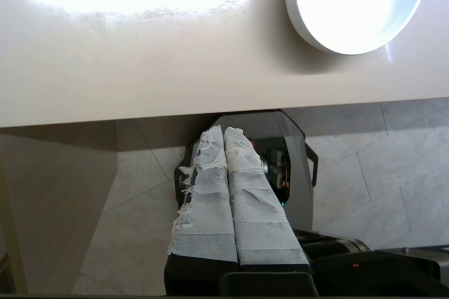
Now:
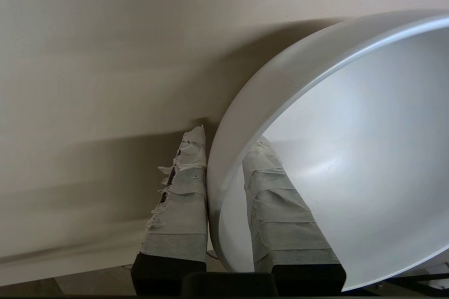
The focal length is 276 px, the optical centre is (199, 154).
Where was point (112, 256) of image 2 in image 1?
[216, 109]
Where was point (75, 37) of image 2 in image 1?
out of view
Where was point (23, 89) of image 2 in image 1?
out of view
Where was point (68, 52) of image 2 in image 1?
out of view
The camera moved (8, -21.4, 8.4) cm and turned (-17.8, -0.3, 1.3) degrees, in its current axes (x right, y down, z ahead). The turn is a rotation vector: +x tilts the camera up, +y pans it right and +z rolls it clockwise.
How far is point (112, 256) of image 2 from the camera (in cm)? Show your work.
Same point in image 1: (216, 109)
Lens distortion: small
With the camera's turn undone = (216, 109) rotated by (17.8, 0.3, -1.3) degrees = (217, 13)
Shift in y = 13 − 256 = -243 px
Pixels from centre = 13 − 154 = -141 px
Depth = (focal length × move down − pixels from centre × move ahead) / shift = (276 × (-21.4) − (-141) × 8.4) / (-243) = (-5906.4 − (-1184.4)) / (-243) = -4722 / (-243) = 19.4 cm
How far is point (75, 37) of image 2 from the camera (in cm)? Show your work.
Same point in image 1: out of view, so can't triangulate
Depth ≈ 10.9 cm
